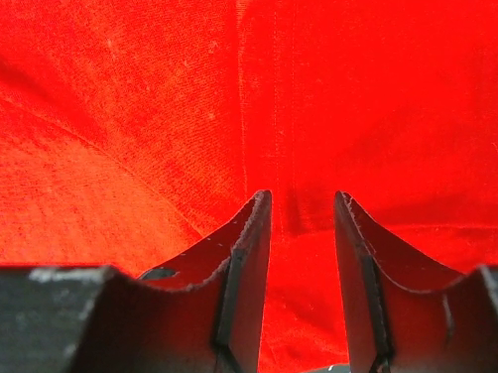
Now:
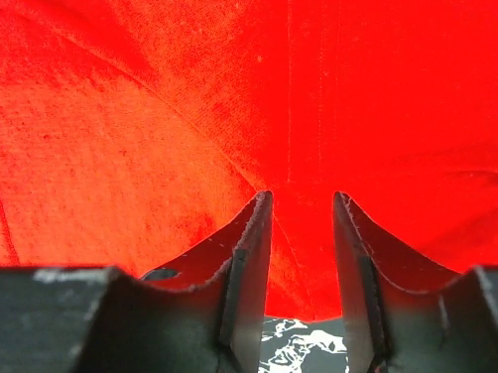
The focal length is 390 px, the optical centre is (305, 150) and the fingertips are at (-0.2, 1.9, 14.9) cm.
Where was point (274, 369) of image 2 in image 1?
out of view
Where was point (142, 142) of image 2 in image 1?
[93, 200]
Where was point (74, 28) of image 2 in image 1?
[12, 89]
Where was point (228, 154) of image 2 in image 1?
[183, 211]
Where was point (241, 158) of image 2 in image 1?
[197, 216]
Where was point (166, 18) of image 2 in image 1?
[111, 76]
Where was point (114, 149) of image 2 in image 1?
[64, 207]
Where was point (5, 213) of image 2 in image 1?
out of view
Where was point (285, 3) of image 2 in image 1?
[235, 61]
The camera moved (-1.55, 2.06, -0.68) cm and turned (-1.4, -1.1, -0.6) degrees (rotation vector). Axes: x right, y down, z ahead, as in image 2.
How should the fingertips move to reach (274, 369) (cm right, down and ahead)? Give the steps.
Match in image 1: out of view, so can't triangulate
Depth by eye ≈ 23.7 cm
Right of the camera ≈ -1.9 cm
Down from the camera ≈ 13.5 cm
Offset = (right, down, depth) - fingertips = (-1.9, 13.5, 23.7) - (-0.2, 1.9, 14.9) = (-1.7, 11.6, 8.8) cm
If I closed now, would that point be between the fingertips? no
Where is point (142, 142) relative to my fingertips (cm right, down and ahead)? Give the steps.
Match in image 1: (93, 200)
Lens distortion: small
With the camera's turn undone = (93, 200) rotated by (1.4, 1.1, 0.6) degrees = (103, 188)
Parallax in y = 188 - 142 = 46 px
Pixels from centre = 188 - 150 = 38 px
Depth = (focal length × move down - pixels from centre × move ahead) / parallax = (390 × 2.06 - 38 × (-0.68)) / 46 = (803.4 - (-25.84)) / 46 = 829.24 / 46 = 18.0 cm
Right of the camera = (x - centre x) × depth / focal length = (142 - 305) × 18.0 / 390 = -7.5 cm
Down from the camera = (y - centre y) × depth / focal length = (142 - 150) × 18.0 / 390 = -0.4 cm
Offset = (right, down, depth) - fingertips = (-7.5, -0.4, 18.0) - (-0.2, 1.9, 14.9) = (-7.3, -2.3, 3.1) cm
If I closed now, would that point be between the fingertips? no
